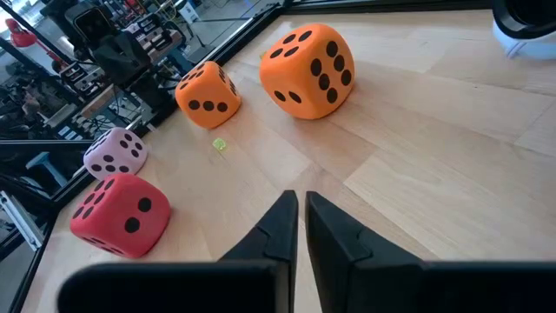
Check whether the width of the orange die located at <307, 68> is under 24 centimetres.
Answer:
yes
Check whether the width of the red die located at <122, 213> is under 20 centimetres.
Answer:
yes
